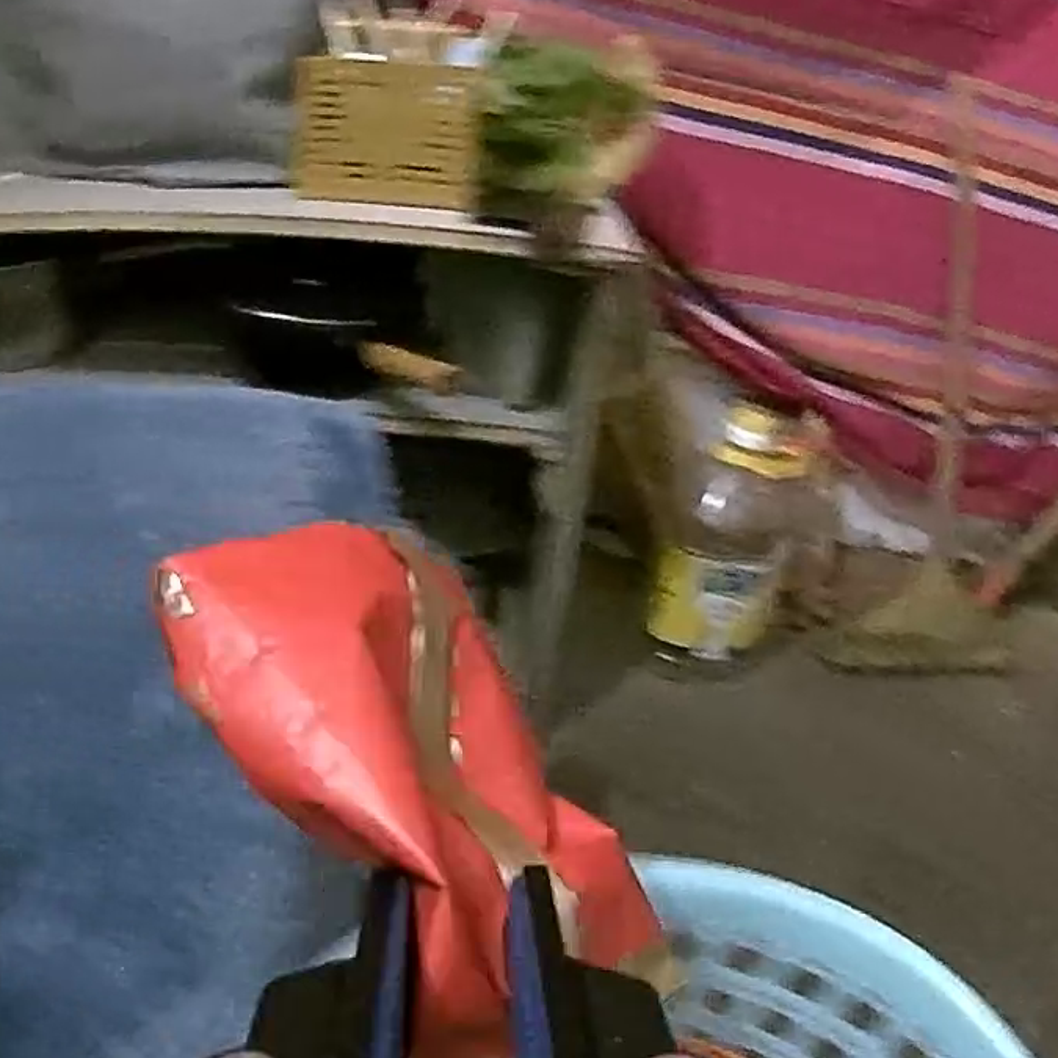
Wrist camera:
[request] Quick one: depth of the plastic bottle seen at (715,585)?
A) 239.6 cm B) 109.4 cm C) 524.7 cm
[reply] B
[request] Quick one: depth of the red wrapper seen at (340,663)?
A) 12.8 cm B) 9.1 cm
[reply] A
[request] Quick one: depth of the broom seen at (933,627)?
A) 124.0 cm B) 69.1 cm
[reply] A
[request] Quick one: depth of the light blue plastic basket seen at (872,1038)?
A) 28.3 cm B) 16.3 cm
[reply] A
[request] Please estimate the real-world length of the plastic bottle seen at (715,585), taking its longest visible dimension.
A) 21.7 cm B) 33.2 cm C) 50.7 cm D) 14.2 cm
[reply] B
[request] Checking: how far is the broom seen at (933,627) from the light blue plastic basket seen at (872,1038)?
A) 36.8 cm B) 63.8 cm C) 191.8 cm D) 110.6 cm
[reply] D
